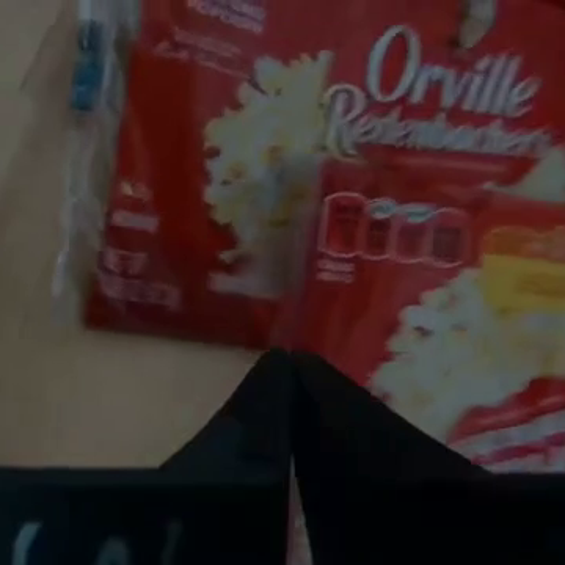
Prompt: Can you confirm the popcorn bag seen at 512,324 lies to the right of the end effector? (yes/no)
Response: Yes

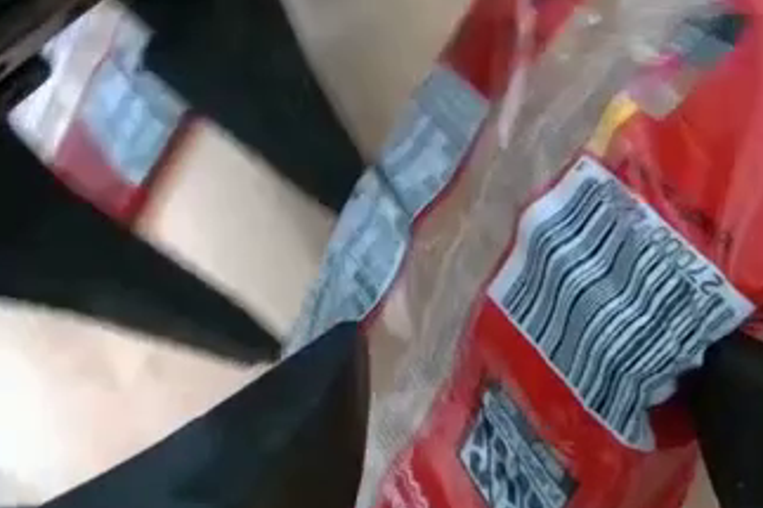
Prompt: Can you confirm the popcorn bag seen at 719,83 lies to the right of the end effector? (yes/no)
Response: Yes

